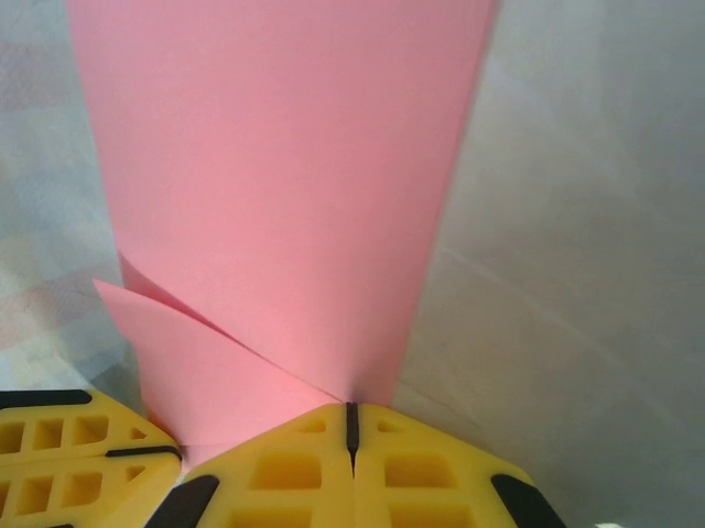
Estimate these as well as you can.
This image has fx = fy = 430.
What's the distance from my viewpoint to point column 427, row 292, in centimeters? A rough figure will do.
7 cm
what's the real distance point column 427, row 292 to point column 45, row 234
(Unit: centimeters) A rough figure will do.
16 cm
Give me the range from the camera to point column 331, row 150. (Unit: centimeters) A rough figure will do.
7 cm
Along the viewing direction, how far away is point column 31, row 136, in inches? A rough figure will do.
6 in
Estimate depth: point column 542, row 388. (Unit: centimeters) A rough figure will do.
7 cm
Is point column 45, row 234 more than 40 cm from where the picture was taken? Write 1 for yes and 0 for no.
0
